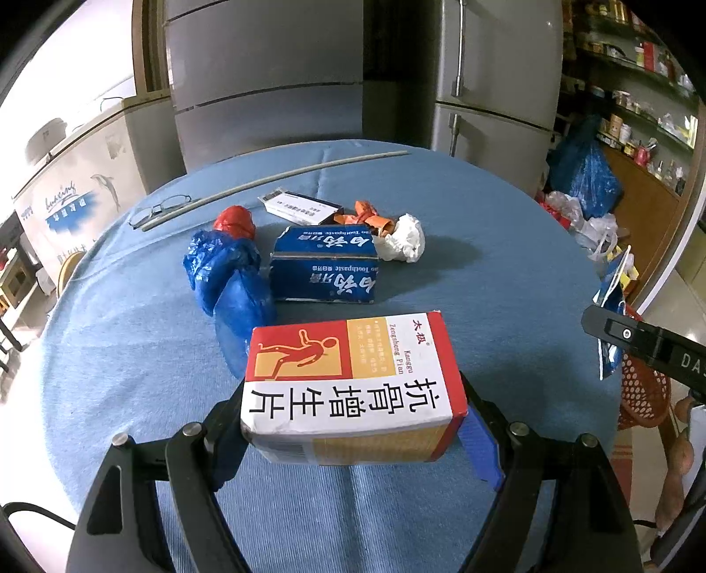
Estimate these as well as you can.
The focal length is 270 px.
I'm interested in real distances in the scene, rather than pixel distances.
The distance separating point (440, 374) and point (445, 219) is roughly 29 centimetres.
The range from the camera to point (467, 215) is 35 centimetres.
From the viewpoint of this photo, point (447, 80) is 58 centimetres away.
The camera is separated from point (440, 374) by 9 centimetres.
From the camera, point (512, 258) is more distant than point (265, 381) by 19 centimetres.
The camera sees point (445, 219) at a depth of 34 centimetres.
